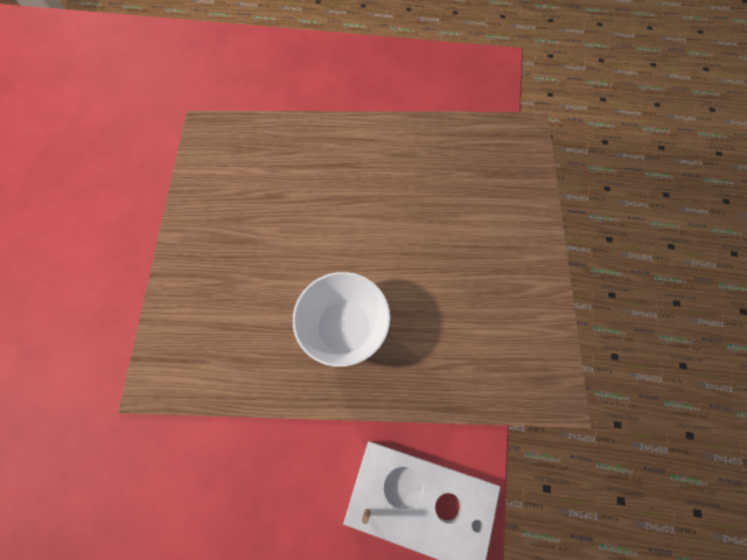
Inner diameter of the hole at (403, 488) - 31 millimetres
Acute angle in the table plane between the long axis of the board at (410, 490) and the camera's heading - 68°
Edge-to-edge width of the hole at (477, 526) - 9 millimetres
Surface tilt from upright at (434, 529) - 90°
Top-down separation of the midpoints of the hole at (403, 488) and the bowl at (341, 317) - 140 millimetres
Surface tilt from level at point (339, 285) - 63°
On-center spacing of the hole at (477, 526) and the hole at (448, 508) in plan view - 24 millimetres
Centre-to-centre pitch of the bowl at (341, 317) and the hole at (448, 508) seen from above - 167 millimetres
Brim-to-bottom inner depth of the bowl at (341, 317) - 30 millimetres
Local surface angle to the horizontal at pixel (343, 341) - 0°
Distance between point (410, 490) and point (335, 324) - 149 millimetres
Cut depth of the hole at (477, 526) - 8 millimetres
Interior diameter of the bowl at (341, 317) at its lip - 77 millimetres
